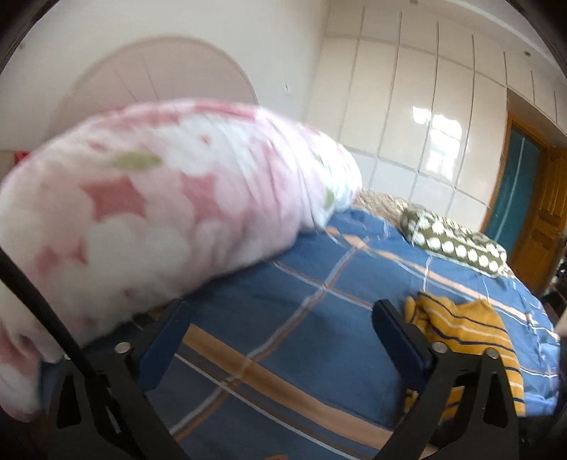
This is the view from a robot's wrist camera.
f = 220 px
<question>farther from camera: the blue checked bed sheet at x=301, y=283 or the rolled pink floral quilt at x=159, y=197?</question>
<answer>The blue checked bed sheet</answer>
<question>Need depth of pixel x=346, y=57 from the camera.</question>
<answer>1649 mm</answer>
<question>Can you tell how far pixel x=345, y=226 is from the camera?</question>
<answer>547 mm</answer>
<question>Give me the range from the camera to pixel x=204, y=326.</question>
<answer>203 mm</answer>
